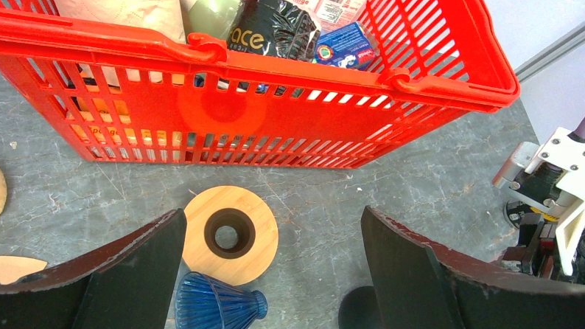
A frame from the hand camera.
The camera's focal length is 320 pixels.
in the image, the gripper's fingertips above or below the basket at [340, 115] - below
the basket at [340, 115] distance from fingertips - 19 cm
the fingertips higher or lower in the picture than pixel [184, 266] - higher
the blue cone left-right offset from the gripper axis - left by 6 cm
